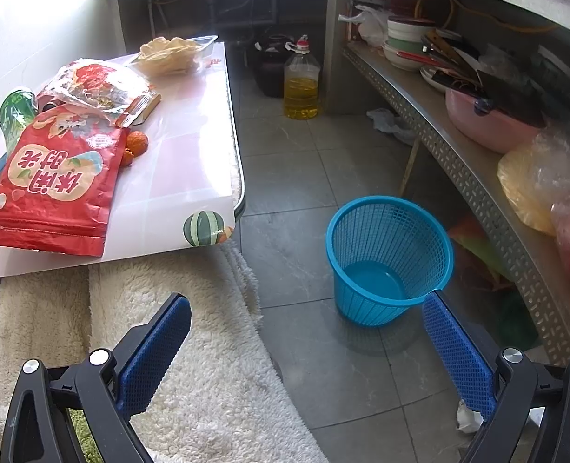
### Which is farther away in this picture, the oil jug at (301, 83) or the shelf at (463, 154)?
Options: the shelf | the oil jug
the oil jug

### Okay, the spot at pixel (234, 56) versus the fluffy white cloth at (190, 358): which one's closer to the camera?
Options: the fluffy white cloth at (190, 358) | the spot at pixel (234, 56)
the fluffy white cloth at (190, 358)

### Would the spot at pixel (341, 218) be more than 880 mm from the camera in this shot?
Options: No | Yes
No

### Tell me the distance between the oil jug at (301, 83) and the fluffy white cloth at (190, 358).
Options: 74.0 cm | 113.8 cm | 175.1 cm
113.8 cm

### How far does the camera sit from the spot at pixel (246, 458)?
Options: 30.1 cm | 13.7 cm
13.7 cm

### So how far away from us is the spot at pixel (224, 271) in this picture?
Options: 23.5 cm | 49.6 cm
23.5 cm

